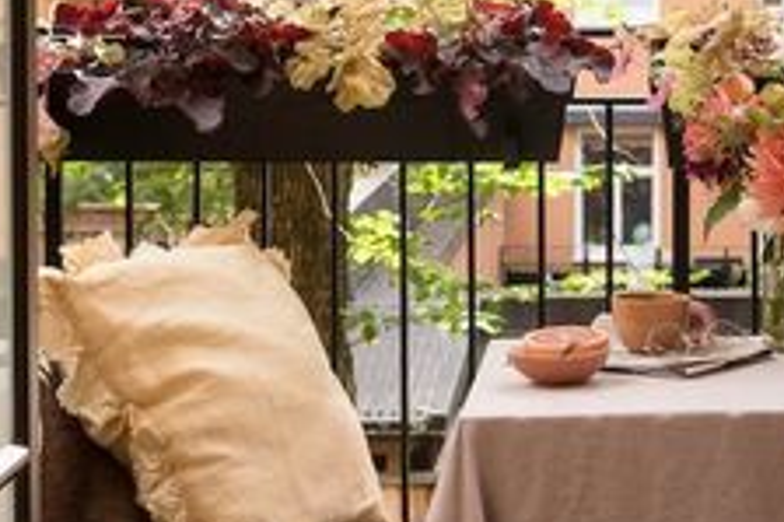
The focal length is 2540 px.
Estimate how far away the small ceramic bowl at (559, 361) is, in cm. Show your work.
Edges: (508, 359), (608, 355)
Physical size ≈ 12.9 cm
Size in the image = √((608 - 508)² + (359 - 355)²) = 100 px
Depth = focal length · physical size / size in the image = 2540 · 12.9 / 100 = 327.7 cm
